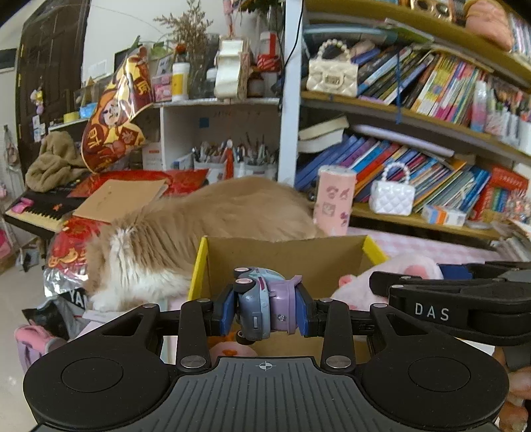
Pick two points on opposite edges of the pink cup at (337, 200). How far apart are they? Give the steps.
Physical span ≈ 7.9 cm
Edge pixels: (316, 198), (352, 202)
Span in pixels = √((352 − 316)² + (202 − 198)²) = 36 px
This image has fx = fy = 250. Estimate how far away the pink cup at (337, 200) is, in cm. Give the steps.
Distance from the camera = focal length × physical span / span in pixels = 250 × 7.9 / 36 = 54.9 cm
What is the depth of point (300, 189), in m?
0.68
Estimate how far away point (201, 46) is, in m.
0.62
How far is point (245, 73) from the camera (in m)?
0.53
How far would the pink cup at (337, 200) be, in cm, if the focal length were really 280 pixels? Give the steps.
Distance from the camera = focal length × physical span / span in pixels = 280 × 7.9 / 36 = 61.4 cm
